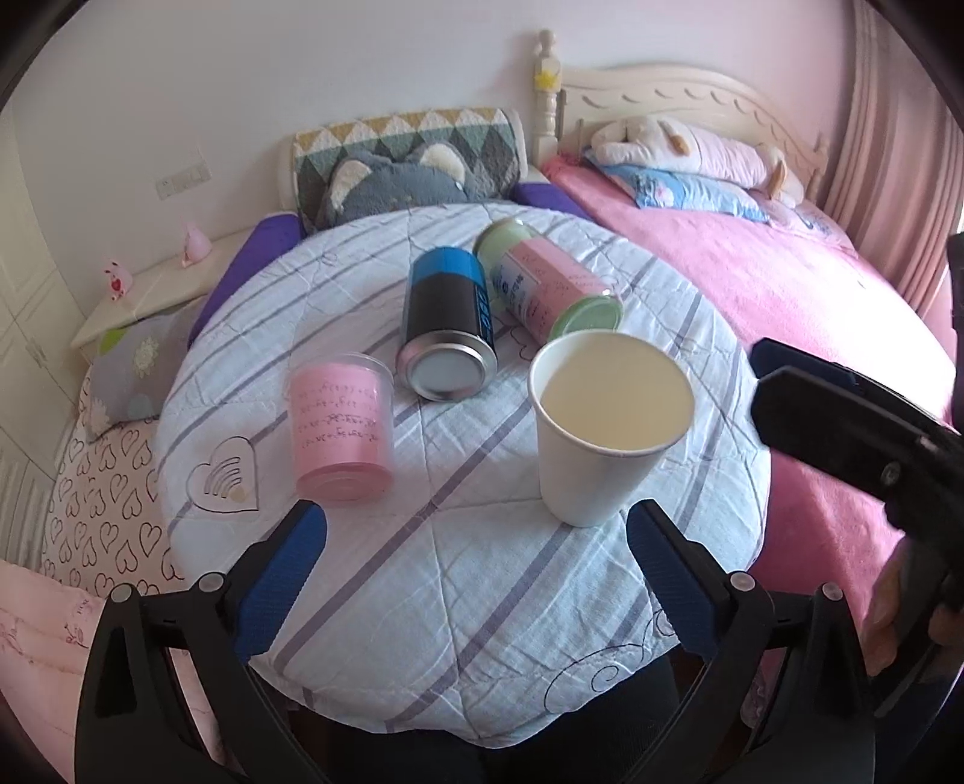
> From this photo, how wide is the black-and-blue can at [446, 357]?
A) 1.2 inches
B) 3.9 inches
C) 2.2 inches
C
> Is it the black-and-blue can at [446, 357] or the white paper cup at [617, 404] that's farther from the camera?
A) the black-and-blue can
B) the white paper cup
A
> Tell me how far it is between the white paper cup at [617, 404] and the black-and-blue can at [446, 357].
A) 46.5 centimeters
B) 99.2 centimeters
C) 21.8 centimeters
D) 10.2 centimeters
D
